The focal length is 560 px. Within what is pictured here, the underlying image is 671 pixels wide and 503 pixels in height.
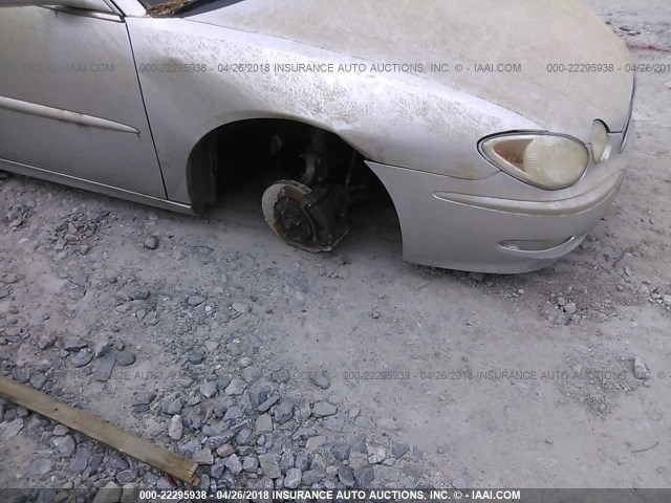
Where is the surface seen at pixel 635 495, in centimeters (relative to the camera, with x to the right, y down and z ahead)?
(98, 79, 183)

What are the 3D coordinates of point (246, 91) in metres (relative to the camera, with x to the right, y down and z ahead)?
(-0.35, -0.64, 2.25)

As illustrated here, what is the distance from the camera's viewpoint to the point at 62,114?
2656mm

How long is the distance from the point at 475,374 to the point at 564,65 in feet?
4.27

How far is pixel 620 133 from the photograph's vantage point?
228 cm

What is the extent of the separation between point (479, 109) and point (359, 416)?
1.21 metres

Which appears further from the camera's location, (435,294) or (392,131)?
(435,294)

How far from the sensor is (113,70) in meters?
2.42

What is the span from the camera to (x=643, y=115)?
376cm

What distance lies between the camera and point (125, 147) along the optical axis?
262 cm

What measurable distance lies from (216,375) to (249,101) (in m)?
1.10

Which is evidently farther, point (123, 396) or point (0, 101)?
point (0, 101)

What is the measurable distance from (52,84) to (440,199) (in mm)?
1850

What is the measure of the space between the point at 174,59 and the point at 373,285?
1289 mm

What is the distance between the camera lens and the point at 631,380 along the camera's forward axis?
85.1 inches

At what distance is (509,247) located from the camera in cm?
229

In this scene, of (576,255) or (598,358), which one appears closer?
(598,358)

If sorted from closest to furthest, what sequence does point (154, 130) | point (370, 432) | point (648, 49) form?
point (370, 432), point (154, 130), point (648, 49)

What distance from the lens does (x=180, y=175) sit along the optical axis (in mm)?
2602

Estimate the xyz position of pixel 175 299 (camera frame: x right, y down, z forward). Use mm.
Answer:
(-716, 214, 2520)

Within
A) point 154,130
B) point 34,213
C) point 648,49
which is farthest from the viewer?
point 648,49

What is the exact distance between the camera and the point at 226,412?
206cm

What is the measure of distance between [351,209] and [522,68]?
1080 millimetres
